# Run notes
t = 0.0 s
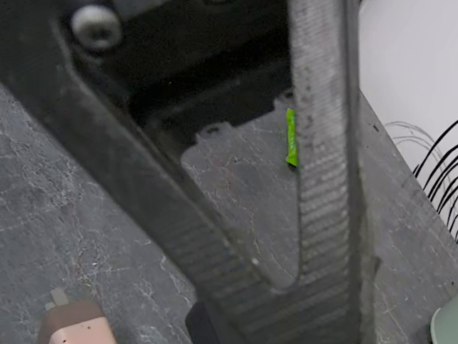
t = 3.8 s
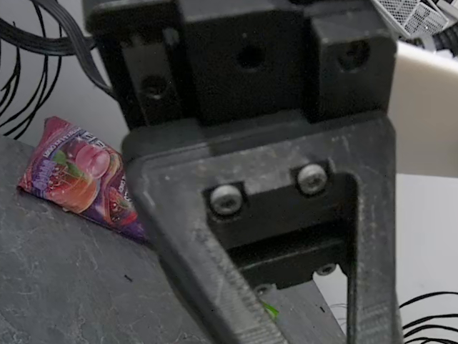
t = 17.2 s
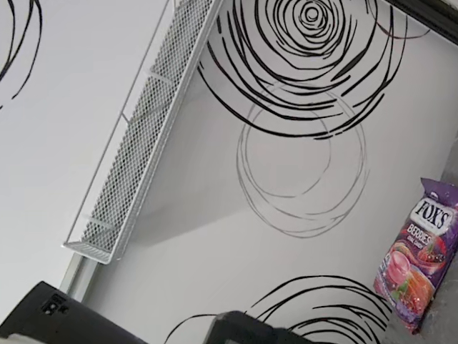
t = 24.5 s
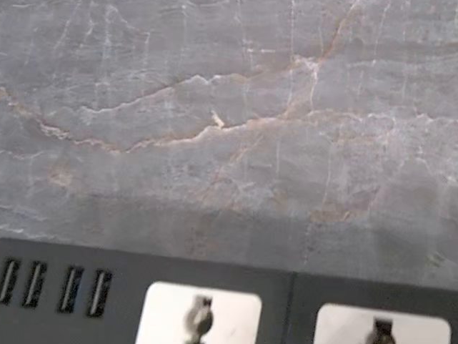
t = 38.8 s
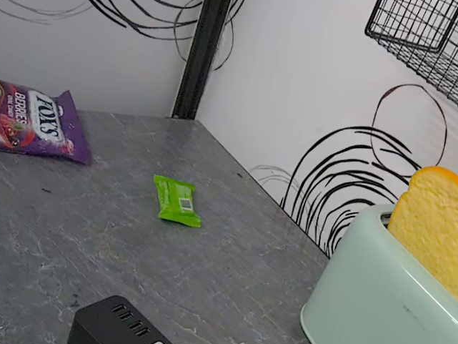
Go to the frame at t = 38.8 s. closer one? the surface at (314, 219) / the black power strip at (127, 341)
The nearer one is the black power strip at (127, 341).
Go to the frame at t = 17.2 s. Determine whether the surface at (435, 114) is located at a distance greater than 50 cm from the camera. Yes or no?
yes
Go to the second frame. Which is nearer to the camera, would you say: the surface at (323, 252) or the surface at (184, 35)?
The surface at (184, 35) is in front.
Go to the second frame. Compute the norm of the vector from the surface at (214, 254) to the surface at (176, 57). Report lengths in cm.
Straight line: 4.2 cm.
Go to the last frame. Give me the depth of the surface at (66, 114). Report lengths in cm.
Depth: 72.2 cm.
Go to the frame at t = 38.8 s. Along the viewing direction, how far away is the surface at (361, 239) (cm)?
About 45.6 cm.
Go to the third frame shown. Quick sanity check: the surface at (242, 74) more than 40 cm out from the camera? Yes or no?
yes
